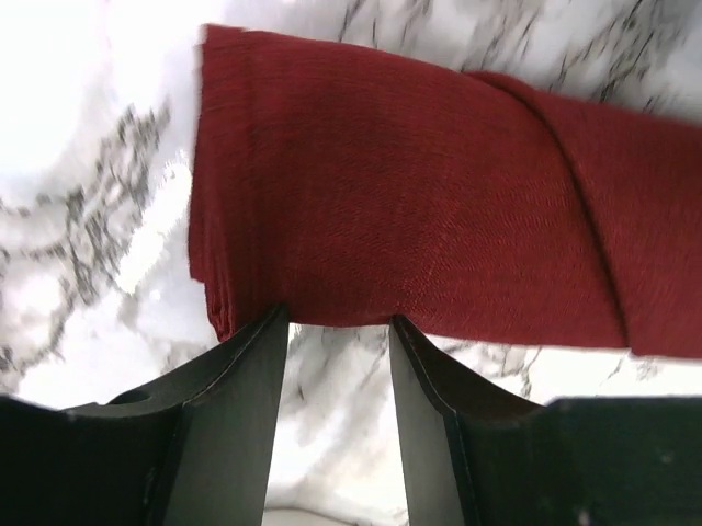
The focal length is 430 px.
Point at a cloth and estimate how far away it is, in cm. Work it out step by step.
Position in the image: (374, 185)
Opposite edges: (443, 334), (454, 71)
Span in pixels = √((454 - 443)² + (334 - 71)²) = 263 px
True span ≈ 8.5 cm
Depth = focal length · true span / span in pixels = 430 · 8.5 / 263 = 13.9 cm
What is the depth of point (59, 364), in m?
0.150
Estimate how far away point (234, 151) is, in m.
0.122
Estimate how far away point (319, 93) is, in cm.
11.8
